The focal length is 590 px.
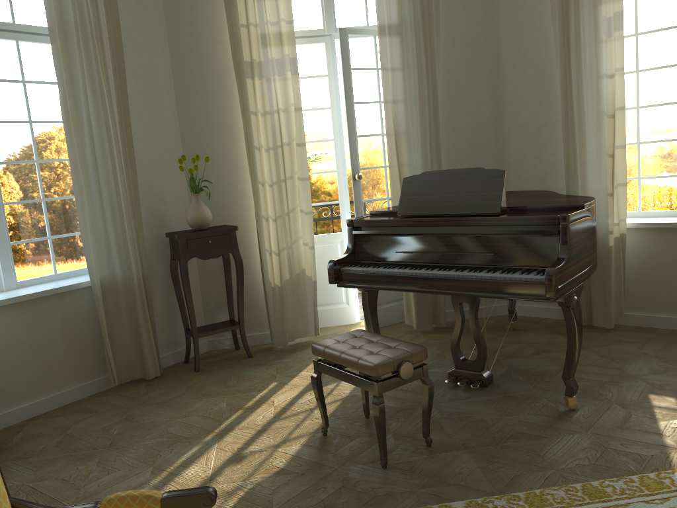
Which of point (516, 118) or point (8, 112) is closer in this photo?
point (8, 112)

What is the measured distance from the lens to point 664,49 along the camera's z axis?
4654 mm

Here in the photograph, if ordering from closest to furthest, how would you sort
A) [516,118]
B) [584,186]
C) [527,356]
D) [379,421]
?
[379,421], [527,356], [584,186], [516,118]

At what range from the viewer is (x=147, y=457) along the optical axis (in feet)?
10.9

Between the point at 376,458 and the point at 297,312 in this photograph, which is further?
the point at 297,312

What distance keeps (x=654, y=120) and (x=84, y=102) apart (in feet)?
14.5

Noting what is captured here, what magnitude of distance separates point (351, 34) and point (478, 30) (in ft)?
3.67

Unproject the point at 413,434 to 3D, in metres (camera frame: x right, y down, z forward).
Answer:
(0.42, 1.01, 3.30)

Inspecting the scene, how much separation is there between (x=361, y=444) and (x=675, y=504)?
1.50 metres

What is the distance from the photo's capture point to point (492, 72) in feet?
17.1

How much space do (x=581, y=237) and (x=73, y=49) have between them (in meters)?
3.56

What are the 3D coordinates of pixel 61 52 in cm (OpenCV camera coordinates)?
(-193, -140, 409)

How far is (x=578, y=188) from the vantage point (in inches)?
189

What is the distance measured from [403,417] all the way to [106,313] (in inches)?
93.7

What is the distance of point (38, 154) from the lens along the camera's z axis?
4405 millimetres

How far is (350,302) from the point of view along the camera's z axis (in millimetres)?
5670

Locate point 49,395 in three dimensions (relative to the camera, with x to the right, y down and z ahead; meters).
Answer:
(-2.06, 1.01, 4.19)

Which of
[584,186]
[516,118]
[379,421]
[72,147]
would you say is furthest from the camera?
[516,118]

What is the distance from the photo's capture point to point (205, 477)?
120 inches

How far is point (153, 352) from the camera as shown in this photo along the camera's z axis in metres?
4.59

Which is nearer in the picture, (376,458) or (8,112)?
(376,458)

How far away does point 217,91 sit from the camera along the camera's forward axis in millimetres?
4984

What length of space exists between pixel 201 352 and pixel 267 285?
0.84m
